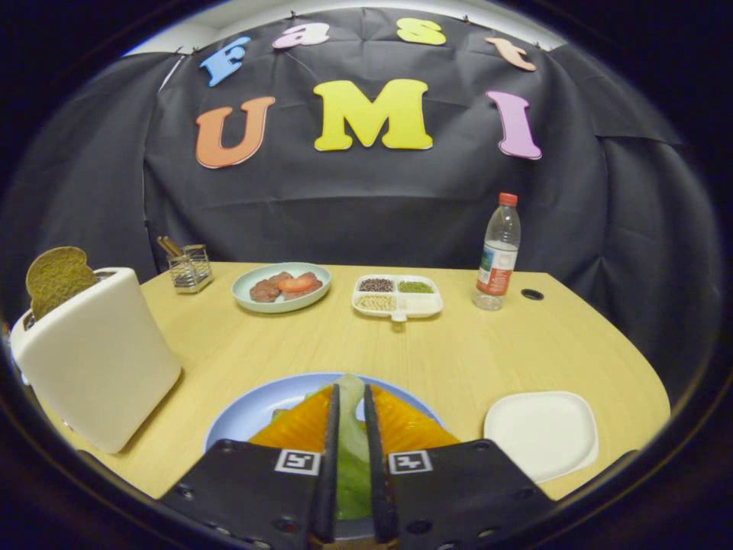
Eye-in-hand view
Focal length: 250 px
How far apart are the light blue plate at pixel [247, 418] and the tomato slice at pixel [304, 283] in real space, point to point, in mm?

342

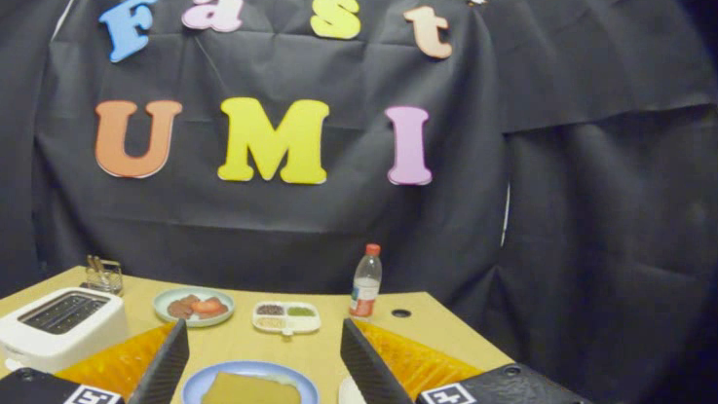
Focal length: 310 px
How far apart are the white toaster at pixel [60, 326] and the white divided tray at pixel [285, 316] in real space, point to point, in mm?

533

